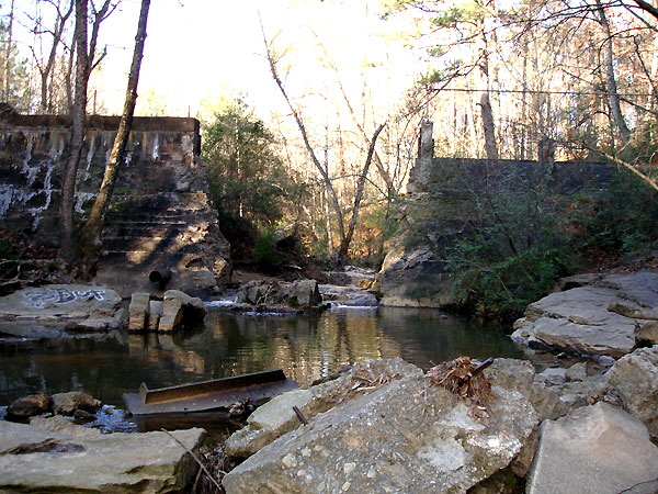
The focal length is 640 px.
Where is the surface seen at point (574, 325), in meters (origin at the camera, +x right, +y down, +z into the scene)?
(3.64, 1.17, 9.59)

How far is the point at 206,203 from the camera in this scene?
1811 centimetres

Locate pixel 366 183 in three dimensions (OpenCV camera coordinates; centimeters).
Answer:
(228, -380, 3884)

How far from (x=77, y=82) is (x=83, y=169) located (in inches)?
186

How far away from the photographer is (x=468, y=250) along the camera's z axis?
48.4 ft

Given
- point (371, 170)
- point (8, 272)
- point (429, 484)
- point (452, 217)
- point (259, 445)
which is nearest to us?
point (429, 484)

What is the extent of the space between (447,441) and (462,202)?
12.6 metres

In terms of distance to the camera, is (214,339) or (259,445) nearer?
(259,445)

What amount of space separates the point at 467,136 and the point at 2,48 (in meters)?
25.9

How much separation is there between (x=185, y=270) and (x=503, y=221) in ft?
26.0

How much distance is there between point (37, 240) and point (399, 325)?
10.3 meters

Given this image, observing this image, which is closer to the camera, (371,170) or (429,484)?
(429,484)

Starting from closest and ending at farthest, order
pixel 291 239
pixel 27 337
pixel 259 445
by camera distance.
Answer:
pixel 259 445 → pixel 27 337 → pixel 291 239

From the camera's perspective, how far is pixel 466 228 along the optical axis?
16.3 m

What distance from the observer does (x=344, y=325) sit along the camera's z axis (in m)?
12.2

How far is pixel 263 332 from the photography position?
11195mm

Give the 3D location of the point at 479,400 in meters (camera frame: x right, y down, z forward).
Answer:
(0.76, 0.77, 3.26)

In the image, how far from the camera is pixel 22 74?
33.2 metres

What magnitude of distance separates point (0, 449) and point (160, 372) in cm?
415

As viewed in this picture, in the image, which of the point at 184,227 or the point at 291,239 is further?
the point at 291,239

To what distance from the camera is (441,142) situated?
27188 millimetres

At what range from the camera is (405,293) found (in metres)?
17.1

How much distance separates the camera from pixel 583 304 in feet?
33.6
